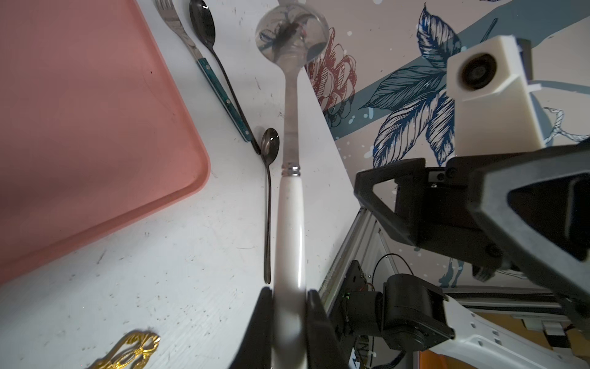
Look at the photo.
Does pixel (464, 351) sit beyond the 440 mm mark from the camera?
No.
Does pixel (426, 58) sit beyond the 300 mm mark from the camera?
Yes.
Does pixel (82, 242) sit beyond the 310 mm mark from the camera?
No.
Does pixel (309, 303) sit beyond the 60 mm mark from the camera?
Yes.
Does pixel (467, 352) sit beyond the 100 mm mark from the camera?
Yes.
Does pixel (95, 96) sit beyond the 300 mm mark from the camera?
No.
